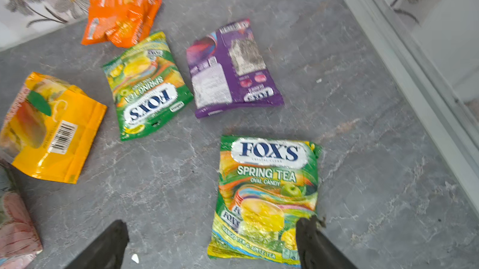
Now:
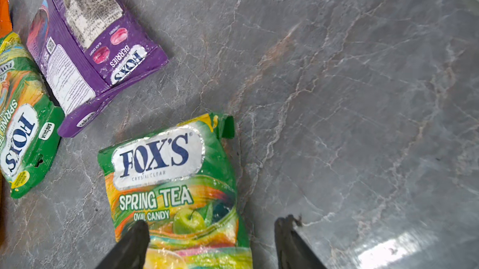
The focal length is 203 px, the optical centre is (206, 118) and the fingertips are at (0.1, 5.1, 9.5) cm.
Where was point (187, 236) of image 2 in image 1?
[289, 198]
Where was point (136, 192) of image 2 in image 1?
[254, 167]
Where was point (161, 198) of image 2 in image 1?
[276, 174]
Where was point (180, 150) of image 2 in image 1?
[292, 153]
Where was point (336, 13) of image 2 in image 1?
[379, 122]
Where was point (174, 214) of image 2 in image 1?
[283, 184]
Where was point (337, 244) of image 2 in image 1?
[356, 232]
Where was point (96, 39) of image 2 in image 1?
[247, 73]
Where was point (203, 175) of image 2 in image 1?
[303, 170]
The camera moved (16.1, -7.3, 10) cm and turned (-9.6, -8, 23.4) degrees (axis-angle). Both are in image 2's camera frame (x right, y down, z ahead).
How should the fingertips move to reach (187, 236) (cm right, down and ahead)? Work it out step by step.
Same point in image 1: (289, 198)
Lens distortion: small
Corrected for the turn = (289, 198) rotated by (9.6, 8, -23.4) degrees = (340, 120)
Shift in x = 340 - 187 = 153 px
Pixels from centre = 340 - 206 = 134 px
Depth = (focal length * move right - pixels from centre * move ahead) / shift = (203 * 16.1 - 134 * 10) / 153 = (3268.3 - 1340) / 153 = 1928.3 / 153 = 12.6 cm
Right of the camera ≈ -1.2 cm
Down from the camera ≈ 6.9 cm
Offset = (right, down, depth) - fingertips = (-1.2, 6.9, 12.6) - (0.1, 5.1, 9.5) = (-1.3, 1.8, 3.1) cm
Between the fingers? no
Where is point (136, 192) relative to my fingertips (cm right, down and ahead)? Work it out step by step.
Same point in image 1: (254, 167)
Lens distortion: small
Corrected for the turn = (254, 167) rotated by (9.6, 8, -23.4) degrees = (293, 105)
Shift in x = 293 - 136 = 157 px
Pixels from centre = 293 - 206 = 87 px
Depth = (focal length * move right - pixels from centre * move ahead) / shift = (203 * 16.1 - 87 * 10) / 157 = (3268.3 - 870) / 157 = 2398.3 / 157 = 15.3 cm
Right of the camera ≈ -5.3 cm
Down from the camera ≈ 5.3 cm
Offset = (right, down, depth) - fingertips = (-5.3, 5.3, 15.3) - (0.1, 5.1, 9.5) = (-5.4, 0.2, 5.8) cm
Between the fingers? no
